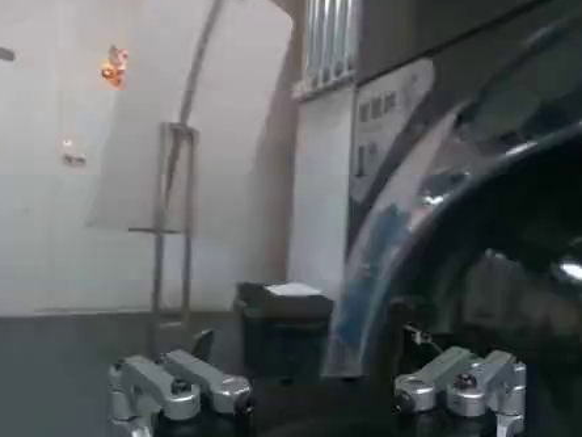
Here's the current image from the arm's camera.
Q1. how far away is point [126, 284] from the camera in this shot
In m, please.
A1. 3.21 metres

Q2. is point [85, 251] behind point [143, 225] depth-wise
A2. yep

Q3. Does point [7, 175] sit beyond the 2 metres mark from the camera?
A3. yep

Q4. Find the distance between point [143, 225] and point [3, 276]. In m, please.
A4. 1.93 metres

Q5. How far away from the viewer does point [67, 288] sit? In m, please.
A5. 3.01 metres

